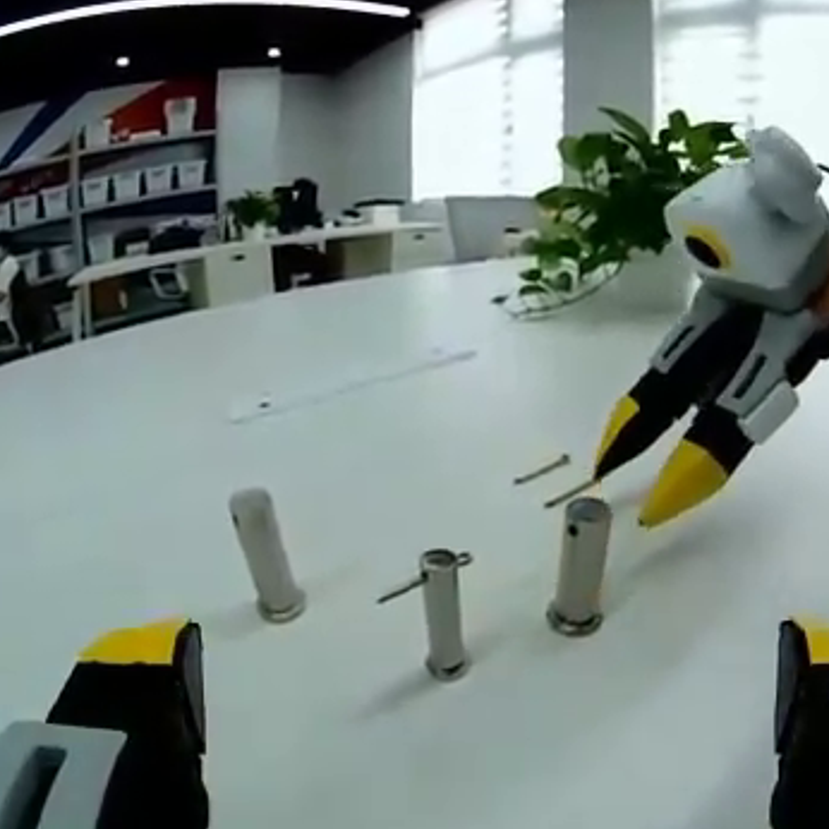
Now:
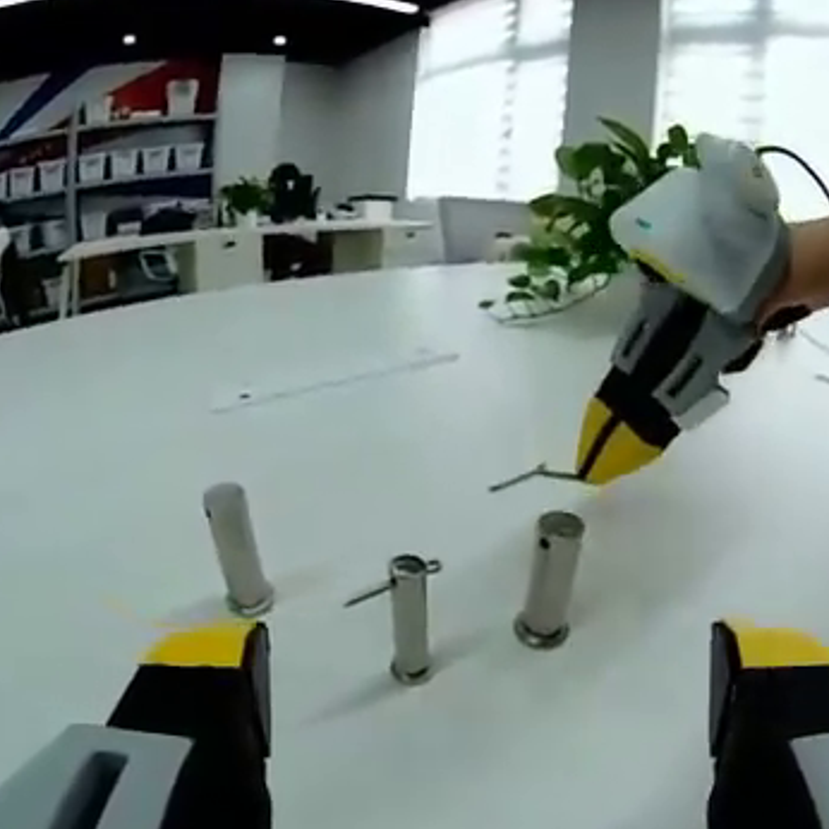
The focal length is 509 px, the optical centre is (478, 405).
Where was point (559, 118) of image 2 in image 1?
[558, 110]
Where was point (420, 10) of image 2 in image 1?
[412, 13]
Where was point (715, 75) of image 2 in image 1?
[710, 58]
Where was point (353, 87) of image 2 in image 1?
[350, 94]
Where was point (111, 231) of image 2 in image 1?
[119, 252]
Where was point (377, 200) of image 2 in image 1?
[383, 204]
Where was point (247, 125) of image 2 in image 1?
[248, 139]
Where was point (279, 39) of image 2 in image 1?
[273, 51]
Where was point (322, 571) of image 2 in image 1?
[352, 572]
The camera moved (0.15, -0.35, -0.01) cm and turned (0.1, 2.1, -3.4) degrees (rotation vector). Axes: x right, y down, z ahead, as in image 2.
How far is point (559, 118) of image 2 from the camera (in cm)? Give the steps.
In image 1: (558, 110)
Lens distortion: too large to triangulate
Depth by eye: about 305.3 cm
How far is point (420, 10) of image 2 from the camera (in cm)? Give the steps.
In image 1: (412, 13)
Lens distortion: too large to triangulate
Depth by eye: about 377.7 cm
